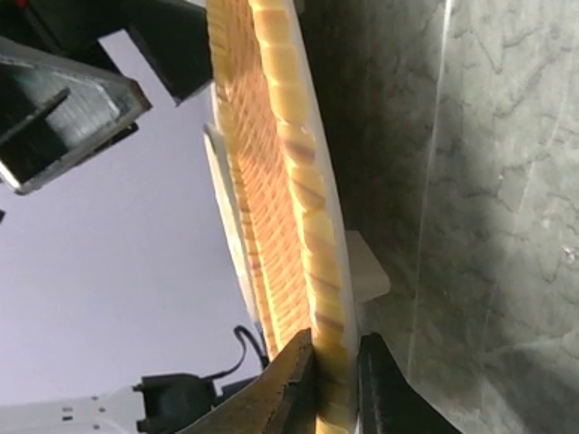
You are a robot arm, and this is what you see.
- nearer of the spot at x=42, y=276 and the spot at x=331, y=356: The spot at x=331, y=356.
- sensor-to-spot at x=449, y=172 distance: 13 centimeters.
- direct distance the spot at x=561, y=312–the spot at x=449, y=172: 4 centimeters.
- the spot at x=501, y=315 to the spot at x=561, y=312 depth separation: 2 centimeters.
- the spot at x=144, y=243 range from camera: 84 centimeters.
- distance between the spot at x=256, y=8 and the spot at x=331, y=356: 8 centimeters.
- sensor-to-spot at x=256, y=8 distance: 14 centimeters.
